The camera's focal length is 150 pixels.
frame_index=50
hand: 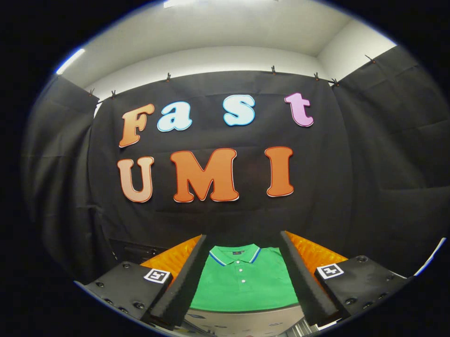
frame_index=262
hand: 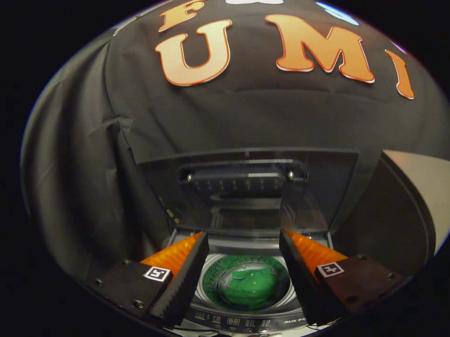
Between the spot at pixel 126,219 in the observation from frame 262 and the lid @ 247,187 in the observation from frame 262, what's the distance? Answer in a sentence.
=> The spot at pixel 126,219 in the observation from frame 262 and the lid @ 247,187 in the observation from frame 262 sit about 713 mm from each other.
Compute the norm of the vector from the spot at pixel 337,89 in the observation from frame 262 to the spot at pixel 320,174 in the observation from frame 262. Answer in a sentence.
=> The real-world distance between the spot at pixel 337,89 in the observation from frame 262 and the spot at pixel 320,174 in the observation from frame 262 is approximately 400 mm.
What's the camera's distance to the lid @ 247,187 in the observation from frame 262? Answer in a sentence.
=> Along the camera's viewing axis, the lid @ 247,187 in the observation from frame 262 is 219 mm out.
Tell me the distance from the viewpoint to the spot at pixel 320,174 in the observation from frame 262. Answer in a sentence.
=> The depth at the spot at pixel 320,174 in the observation from frame 262 is 196 mm.
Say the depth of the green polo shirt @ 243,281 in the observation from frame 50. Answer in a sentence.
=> The estimated depth of the green polo shirt @ 243,281 in the observation from frame 50 from the camera is 285 mm.
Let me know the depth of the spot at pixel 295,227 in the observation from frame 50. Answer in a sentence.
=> The spot at pixel 295,227 in the observation from frame 50 is at a depth of 789 mm.
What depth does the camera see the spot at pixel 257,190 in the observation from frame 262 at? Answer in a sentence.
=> From the look of it, the spot at pixel 257,190 in the observation from frame 262 is 223 mm from the camera.
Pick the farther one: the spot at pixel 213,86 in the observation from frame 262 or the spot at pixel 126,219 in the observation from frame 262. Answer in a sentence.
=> Between the spot at pixel 126,219 in the observation from frame 262 and the spot at pixel 213,86 in the observation from frame 262, the one that lies farther from the camera is the spot at pixel 126,219 in the observation from frame 262.
